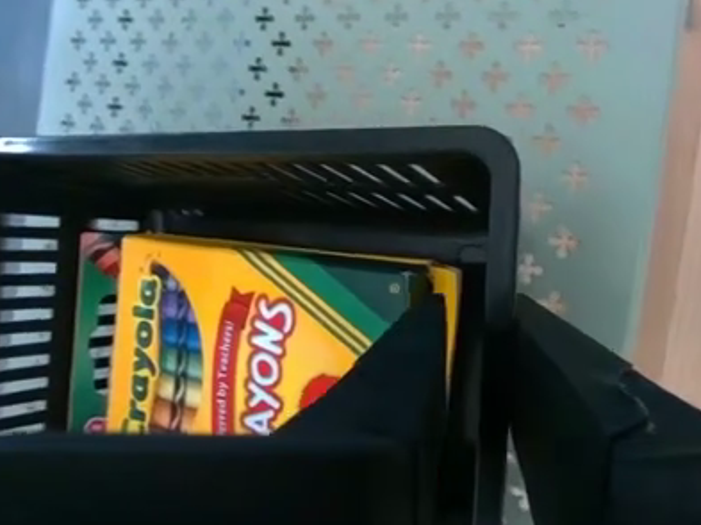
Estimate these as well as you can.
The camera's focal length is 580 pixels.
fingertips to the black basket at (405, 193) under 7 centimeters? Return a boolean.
True
